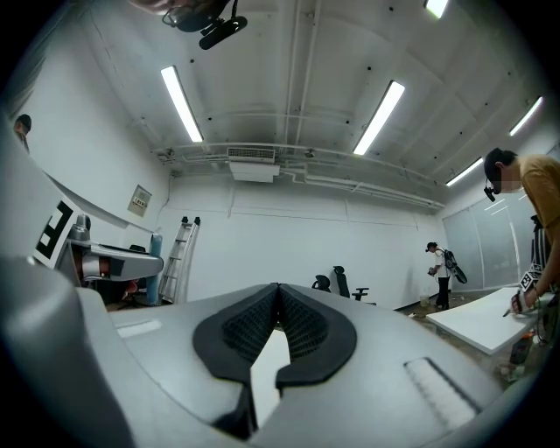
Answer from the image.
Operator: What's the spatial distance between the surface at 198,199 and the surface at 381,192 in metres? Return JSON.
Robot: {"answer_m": 3.77}
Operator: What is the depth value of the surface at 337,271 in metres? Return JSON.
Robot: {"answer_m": 1.89}
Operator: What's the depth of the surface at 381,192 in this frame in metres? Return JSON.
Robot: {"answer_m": 2.42}
